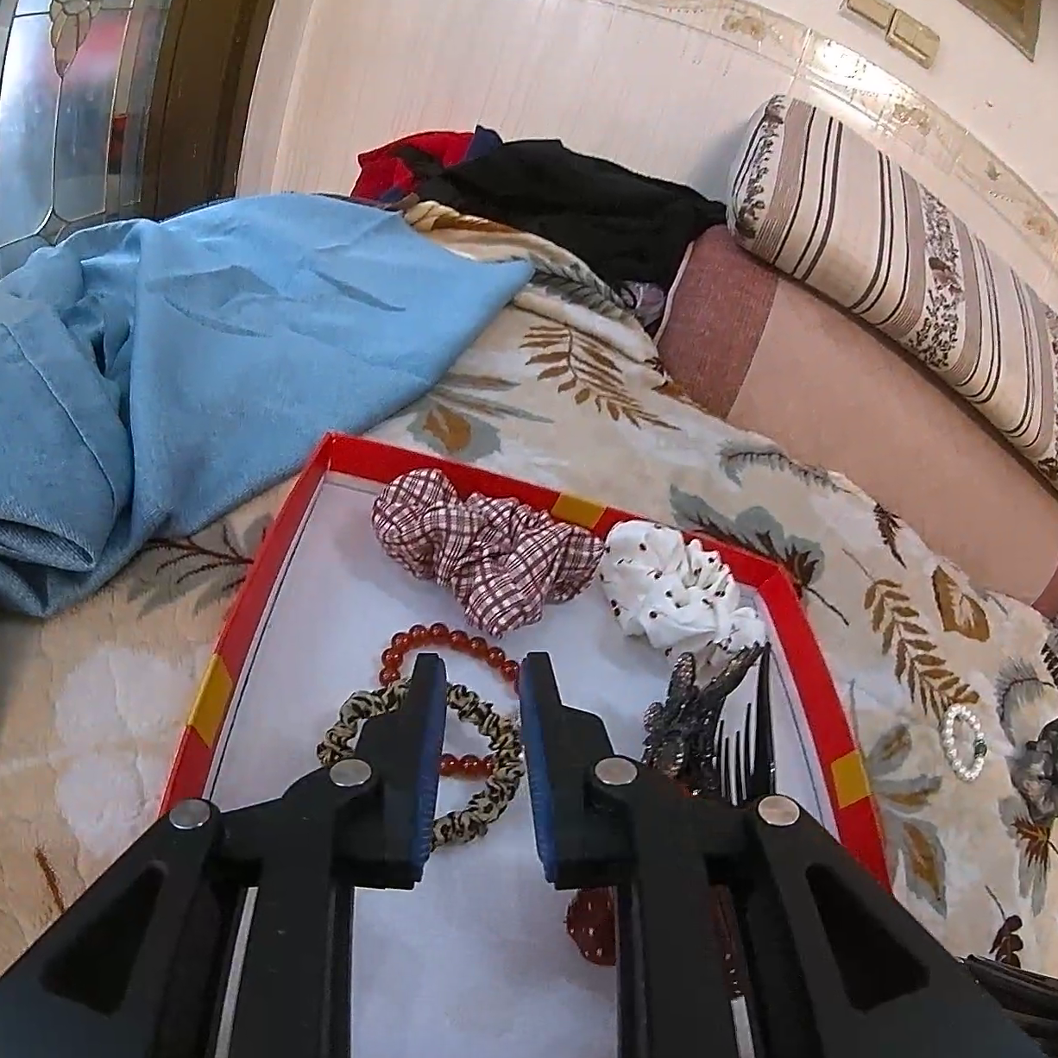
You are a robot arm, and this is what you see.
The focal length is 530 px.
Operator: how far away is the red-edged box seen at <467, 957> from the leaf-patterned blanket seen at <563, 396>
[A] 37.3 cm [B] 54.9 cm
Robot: [A] 37.3 cm
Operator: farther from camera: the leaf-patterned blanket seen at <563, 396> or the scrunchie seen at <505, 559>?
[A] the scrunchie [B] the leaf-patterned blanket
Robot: [B] the leaf-patterned blanket
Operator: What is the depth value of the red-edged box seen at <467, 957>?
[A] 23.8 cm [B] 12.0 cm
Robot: [B] 12.0 cm
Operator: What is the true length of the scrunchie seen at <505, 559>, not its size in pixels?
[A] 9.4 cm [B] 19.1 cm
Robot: [A] 9.4 cm
